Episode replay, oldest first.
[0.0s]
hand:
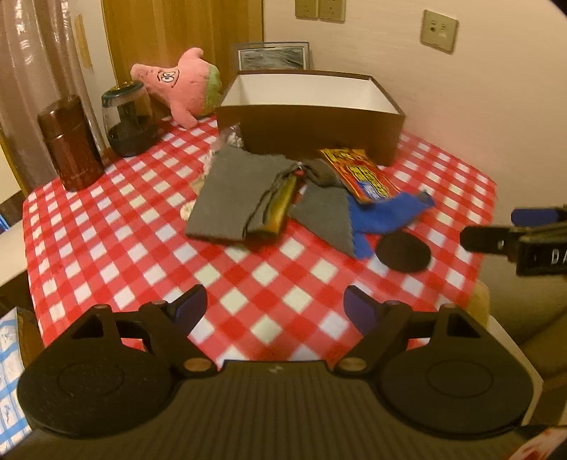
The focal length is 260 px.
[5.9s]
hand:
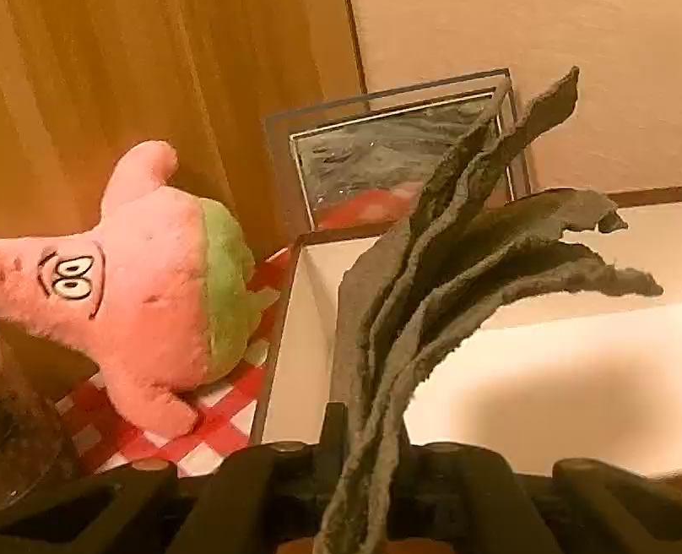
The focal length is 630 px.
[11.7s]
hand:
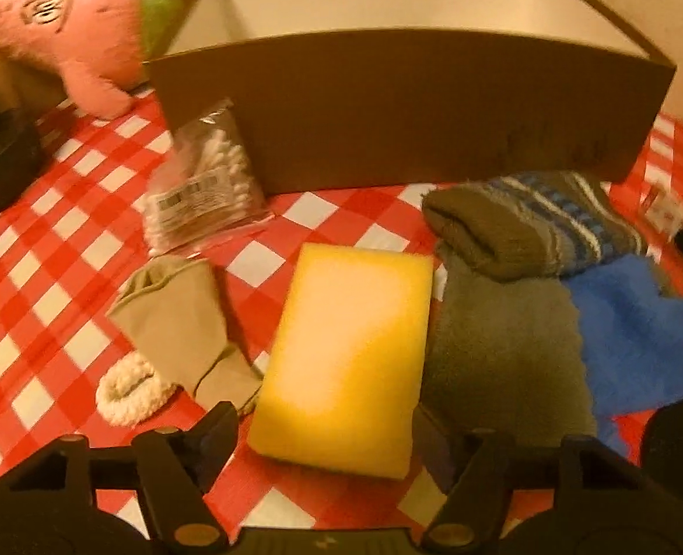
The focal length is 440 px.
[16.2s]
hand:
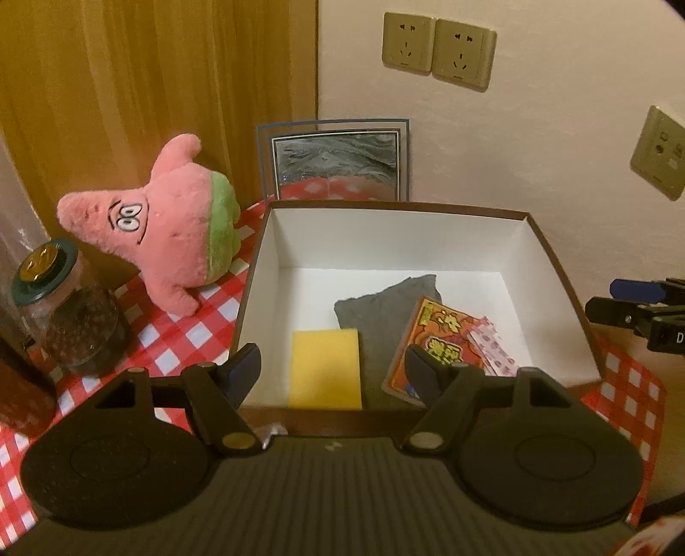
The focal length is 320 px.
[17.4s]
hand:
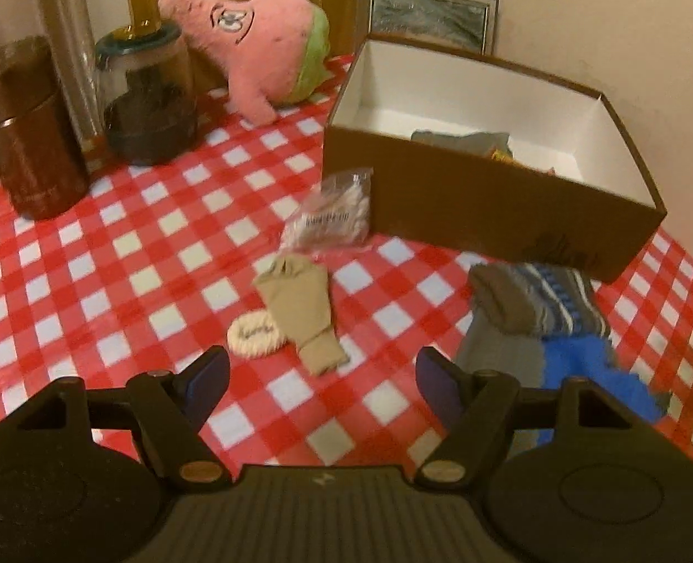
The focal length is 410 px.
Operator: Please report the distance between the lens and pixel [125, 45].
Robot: 33.3cm
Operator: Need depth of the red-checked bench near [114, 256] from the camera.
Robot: 36.6cm
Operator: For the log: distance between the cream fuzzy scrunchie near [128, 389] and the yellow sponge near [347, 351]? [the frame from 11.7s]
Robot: 12.6cm
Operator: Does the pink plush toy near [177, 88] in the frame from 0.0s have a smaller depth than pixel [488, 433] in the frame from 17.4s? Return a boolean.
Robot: False
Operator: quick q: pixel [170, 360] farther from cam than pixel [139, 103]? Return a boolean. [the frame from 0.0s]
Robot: False
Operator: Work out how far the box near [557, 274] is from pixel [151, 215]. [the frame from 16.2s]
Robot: 46.8cm
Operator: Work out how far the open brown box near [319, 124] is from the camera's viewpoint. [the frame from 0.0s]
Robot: 42.8cm
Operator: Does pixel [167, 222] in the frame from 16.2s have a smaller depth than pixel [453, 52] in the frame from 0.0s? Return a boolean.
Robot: True
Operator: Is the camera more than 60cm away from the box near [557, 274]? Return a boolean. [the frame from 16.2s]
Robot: False
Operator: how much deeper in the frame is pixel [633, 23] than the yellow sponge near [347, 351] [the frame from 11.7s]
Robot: 14.2cm
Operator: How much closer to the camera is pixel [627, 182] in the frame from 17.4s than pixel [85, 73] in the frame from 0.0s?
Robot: 47.0cm
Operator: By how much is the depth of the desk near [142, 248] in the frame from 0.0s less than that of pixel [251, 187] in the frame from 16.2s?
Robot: 17.2cm
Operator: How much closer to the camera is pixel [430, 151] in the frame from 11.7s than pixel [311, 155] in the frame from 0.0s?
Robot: 20.9cm
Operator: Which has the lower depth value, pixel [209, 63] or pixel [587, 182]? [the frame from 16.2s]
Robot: Pixel [587, 182]
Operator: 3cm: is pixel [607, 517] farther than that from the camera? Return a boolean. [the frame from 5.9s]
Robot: True
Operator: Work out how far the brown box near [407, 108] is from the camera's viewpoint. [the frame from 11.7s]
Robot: 24.3cm
